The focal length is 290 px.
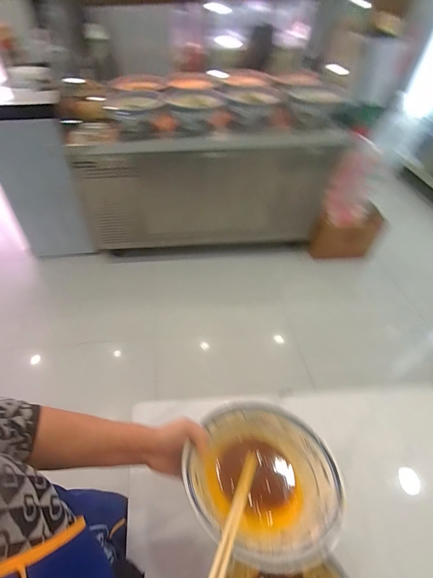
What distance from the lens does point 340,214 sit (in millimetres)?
2004

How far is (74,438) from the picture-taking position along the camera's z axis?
0.330m

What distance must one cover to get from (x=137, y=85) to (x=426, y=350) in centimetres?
265.7

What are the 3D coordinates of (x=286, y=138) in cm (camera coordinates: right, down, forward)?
(34.3, -76.5, 175.5)

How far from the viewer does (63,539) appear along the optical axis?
0.663ft

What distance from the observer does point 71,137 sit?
59.37 inches

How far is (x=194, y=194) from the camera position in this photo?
1.886 metres

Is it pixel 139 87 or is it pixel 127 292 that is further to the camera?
pixel 127 292

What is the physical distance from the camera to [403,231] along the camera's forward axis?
237.5cm

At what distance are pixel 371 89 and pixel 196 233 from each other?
1.087 m

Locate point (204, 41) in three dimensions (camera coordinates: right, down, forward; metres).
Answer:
(-0.103, -1.411, 1.961)

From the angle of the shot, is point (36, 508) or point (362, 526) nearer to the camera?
point (36, 508)

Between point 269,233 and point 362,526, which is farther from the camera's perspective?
point 269,233

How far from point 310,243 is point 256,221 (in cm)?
40.0

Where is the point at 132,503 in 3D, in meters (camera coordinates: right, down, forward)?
(-0.161, 0.408, 0.480)

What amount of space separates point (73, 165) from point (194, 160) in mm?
672

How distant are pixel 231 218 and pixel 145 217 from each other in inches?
21.58

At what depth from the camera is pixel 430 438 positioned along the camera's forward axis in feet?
1.995

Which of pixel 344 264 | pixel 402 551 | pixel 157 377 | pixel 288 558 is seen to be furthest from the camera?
pixel 344 264

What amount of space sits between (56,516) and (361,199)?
212.0 centimetres

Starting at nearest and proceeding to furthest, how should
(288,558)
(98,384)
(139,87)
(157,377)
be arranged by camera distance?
(288,558) < (139,87) < (98,384) < (157,377)

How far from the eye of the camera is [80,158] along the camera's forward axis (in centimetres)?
159.2

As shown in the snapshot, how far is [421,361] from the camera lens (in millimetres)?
2454
